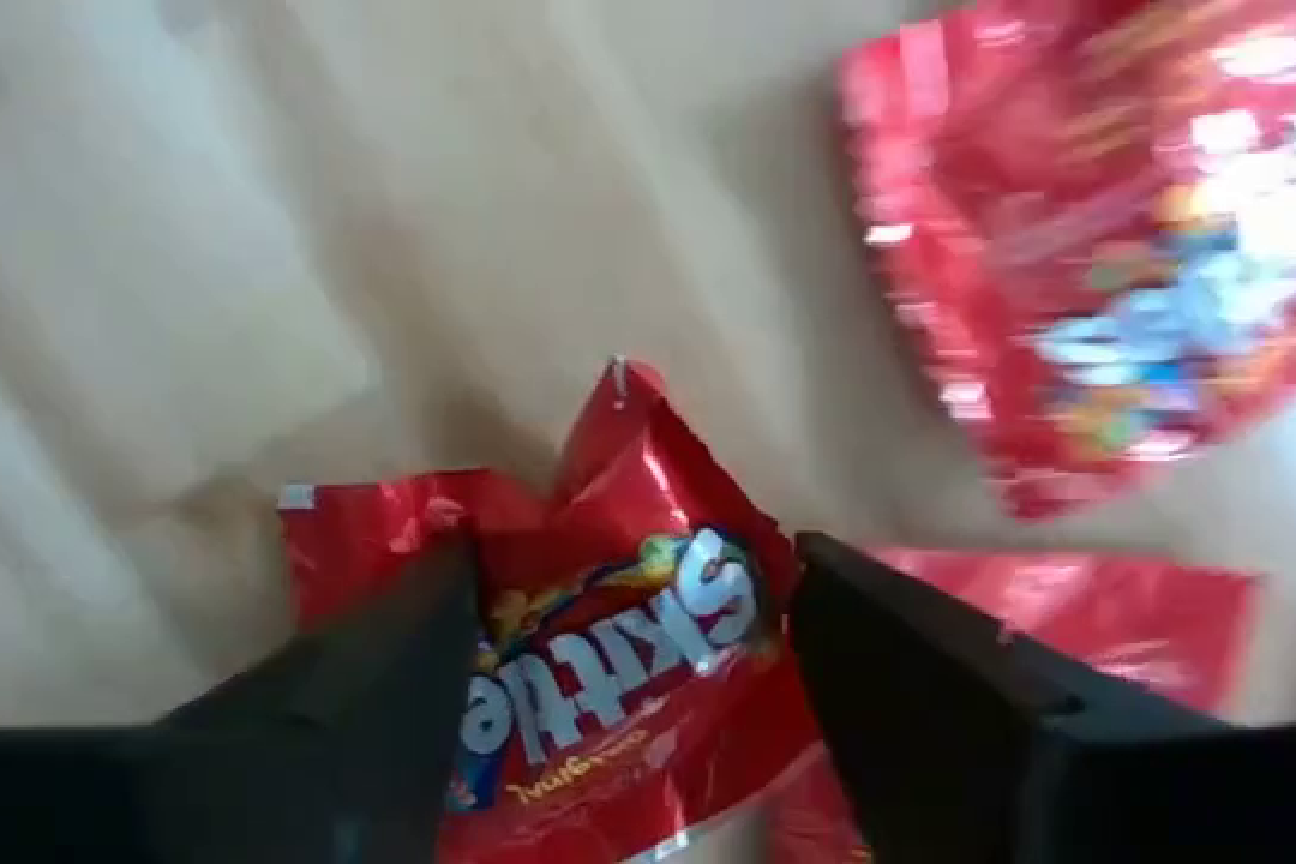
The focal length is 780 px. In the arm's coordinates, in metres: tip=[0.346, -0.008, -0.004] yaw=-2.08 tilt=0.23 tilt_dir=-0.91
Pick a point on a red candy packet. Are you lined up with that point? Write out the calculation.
Red candy packet: at (603, 637)
Where the gripper would land: (645, 564)
Gap right in the image: about -0.008 m
Gap up in the image: about -0.004 m
Image right, in the arm's axes = (cos(yaw), sin(yaw)) = (cos(-2.08), sin(-2.08)) = (-0.487, -0.873)
Image up, in the arm's axes = (-sin(yaw), cos(yaw)) = (0.873, -0.487)
Move = gap right * image right + gap up * image up = -0.008 * (-0.487, -0.873) + (-0.004) * (0.873, -0.487) = (0.000, 0.009) m
Target = tip + move = (0.346, -0.008) + (0.000, 0.009) = (0.346, 0.001) m
Length of the move = sqrt(0.000^2 + 0.009^2) = 0.009 m
Lined up (within 0.02 m)? 0.009 < 0.02, so yes
